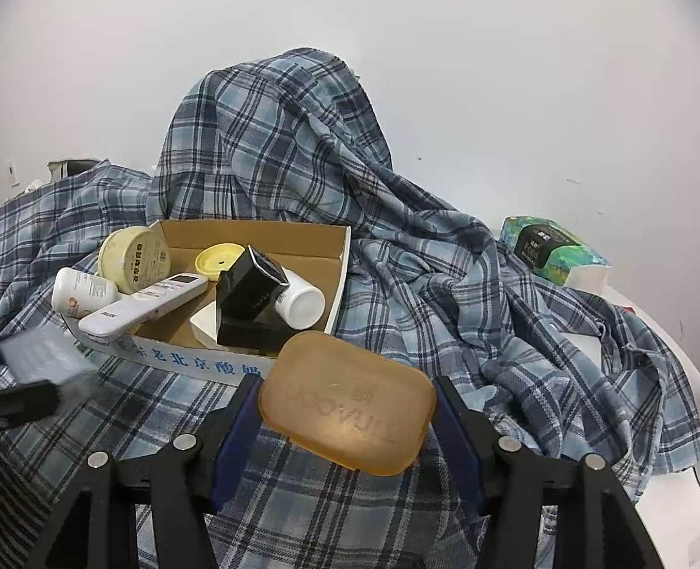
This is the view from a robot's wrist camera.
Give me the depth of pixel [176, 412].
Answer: about 180 millimetres
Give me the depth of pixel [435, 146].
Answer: about 411 millimetres
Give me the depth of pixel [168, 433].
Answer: about 166 millimetres
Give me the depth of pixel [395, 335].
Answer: about 242 millimetres
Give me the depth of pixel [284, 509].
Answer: about 137 millimetres
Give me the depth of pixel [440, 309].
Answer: about 268 millimetres
